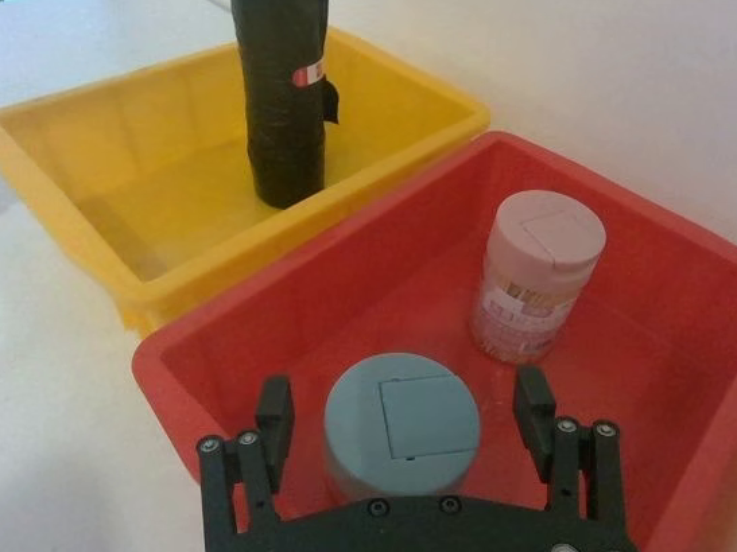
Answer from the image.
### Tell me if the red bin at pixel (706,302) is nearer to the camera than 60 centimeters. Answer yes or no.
Yes

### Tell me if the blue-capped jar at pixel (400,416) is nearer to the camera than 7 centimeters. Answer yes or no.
No

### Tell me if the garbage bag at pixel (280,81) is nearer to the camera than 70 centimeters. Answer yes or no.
Yes

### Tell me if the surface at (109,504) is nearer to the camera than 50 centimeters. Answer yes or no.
Yes

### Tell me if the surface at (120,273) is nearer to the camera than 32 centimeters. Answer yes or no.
Yes

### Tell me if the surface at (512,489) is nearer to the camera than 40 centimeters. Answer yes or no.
Yes

